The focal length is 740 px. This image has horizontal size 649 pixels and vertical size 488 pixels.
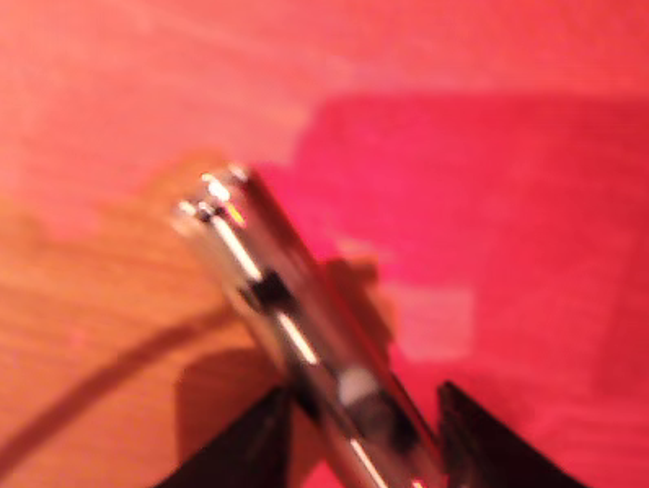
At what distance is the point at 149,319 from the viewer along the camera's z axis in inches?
5.29

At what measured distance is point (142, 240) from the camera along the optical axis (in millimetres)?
132

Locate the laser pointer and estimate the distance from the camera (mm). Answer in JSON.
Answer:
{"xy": [310, 338], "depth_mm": 125}

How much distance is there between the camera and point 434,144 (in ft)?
0.48

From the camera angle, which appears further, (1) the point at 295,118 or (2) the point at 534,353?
(2) the point at 534,353

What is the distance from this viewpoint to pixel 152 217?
5.17 inches

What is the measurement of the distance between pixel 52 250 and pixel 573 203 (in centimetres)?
10.4

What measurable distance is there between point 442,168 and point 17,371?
0.285 feet

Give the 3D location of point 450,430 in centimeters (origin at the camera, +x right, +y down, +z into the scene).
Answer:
(2.0, 2.9, 11.4)

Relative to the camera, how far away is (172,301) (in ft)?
0.44

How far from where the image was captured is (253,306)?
122 millimetres

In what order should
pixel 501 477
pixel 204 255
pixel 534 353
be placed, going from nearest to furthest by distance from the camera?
pixel 501 477, pixel 204 255, pixel 534 353

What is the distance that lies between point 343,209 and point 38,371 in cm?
6.2

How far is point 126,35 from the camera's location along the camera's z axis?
12.5cm

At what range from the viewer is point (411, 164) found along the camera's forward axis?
0.14 meters

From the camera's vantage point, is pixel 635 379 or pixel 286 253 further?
pixel 635 379

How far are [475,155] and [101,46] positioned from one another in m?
0.07

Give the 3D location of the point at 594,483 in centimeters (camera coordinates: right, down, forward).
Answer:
(6.4, 5.7, 17.2)
